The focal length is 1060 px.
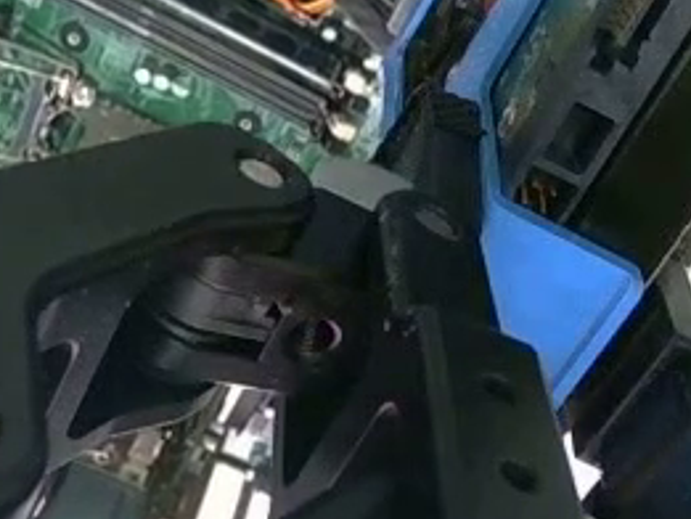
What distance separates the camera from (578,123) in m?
0.128

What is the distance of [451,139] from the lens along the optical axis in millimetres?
136

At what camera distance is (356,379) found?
0.358ft

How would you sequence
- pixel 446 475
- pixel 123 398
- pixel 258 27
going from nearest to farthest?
pixel 446 475 < pixel 123 398 < pixel 258 27

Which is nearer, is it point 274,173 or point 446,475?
point 446,475

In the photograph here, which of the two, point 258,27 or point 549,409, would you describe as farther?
point 258,27

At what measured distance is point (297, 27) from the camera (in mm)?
412

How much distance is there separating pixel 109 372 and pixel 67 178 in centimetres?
2.0

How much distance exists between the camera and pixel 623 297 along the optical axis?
12.4 cm

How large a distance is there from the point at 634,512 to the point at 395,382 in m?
0.044

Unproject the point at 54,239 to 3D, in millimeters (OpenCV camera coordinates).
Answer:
(-23, -2, 88)

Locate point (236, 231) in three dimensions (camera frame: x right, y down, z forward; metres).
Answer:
(-0.010, -0.003, 0.104)

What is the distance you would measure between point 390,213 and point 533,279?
0.064 feet

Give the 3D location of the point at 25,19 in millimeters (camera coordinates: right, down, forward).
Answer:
(-125, -94, 429)

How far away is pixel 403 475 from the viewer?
0.270 feet

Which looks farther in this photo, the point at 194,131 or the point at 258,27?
the point at 258,27

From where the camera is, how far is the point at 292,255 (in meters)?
0.116

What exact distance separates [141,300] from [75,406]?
0.48 inches

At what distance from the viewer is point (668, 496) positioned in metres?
0.115

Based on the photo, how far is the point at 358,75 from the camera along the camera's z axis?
1.321ft

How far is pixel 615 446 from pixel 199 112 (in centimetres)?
33.3

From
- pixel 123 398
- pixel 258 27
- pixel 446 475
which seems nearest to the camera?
pixel 446 475

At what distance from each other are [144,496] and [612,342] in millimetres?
384
